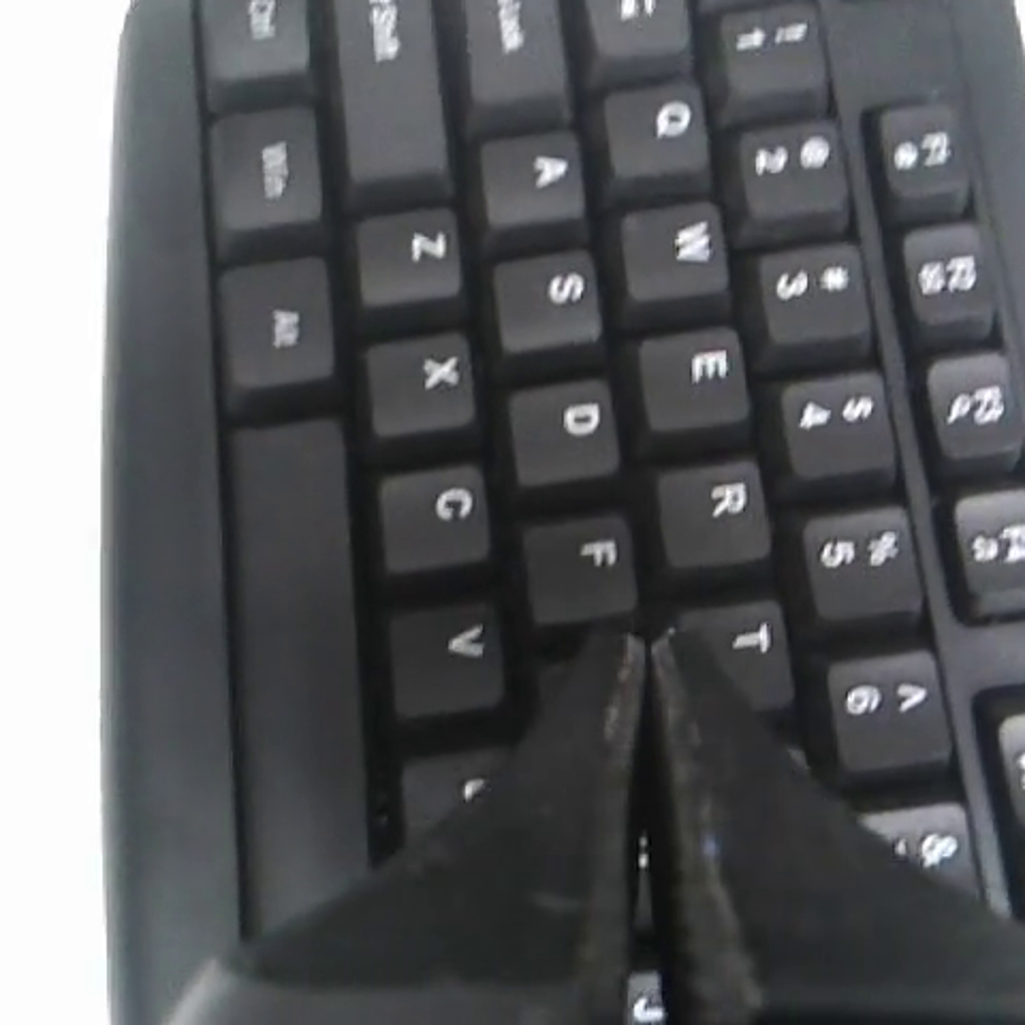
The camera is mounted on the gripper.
Q: Horizontally, relative to the key at (x=265, y=165), is the keyboard at (x=537, y=321) left or right in the picture?
A: right
Q: Estimate the width of the key at (x=265, y=165): is it above 1.6in? (yes/no)
A: No
Q: To put the keyboard at (x=537, y=321) at the key at (x=265, y=165), which way in the frame must it move? Answer with up or down.
A: up
